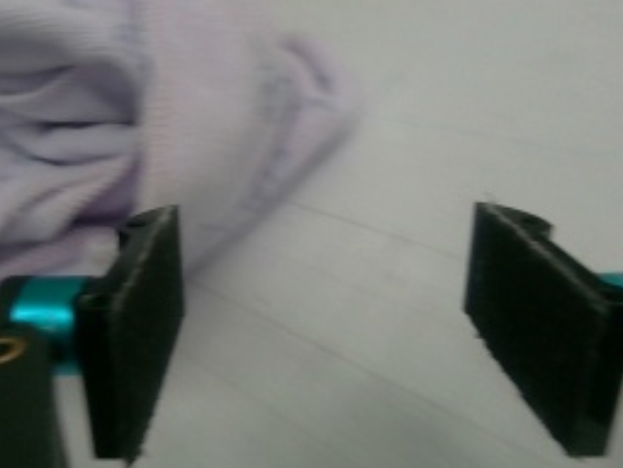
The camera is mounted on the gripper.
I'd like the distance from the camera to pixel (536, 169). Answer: 7.4 inches
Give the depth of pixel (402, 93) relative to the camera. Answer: 9.4 inches
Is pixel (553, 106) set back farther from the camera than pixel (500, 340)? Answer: yes
